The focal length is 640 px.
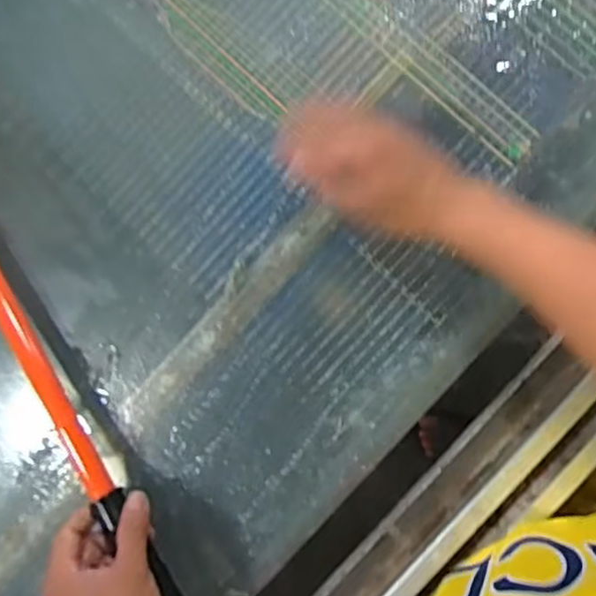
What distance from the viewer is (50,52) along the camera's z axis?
596 millimetres

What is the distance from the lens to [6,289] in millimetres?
613

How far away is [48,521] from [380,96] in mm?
474

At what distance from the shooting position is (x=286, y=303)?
0.554 metres

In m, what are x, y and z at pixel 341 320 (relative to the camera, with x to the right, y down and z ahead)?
(0.040, 0.017, 0.543)

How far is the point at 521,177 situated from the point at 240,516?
0.368m

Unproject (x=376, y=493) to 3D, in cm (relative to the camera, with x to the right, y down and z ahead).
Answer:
(9.8, 22.6, 76.3)

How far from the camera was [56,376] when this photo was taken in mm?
603

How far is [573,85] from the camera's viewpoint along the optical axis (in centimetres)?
49.1

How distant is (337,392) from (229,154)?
0.225 metres

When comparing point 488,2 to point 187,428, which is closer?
point 488,2

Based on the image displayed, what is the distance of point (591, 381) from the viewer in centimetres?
46.1

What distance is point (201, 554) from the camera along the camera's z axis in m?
0.580

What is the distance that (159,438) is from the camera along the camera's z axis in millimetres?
589

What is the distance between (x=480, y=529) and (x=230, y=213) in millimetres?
334

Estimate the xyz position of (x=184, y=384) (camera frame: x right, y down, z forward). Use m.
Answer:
(-0.091, 0.072, 0.580)

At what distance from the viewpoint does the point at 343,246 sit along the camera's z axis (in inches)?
21.20

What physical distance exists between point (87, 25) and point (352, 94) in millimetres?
245

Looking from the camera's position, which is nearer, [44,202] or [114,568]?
[114,568]

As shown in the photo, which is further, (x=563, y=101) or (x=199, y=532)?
(x=199, y=532)

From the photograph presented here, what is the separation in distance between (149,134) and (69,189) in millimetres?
86
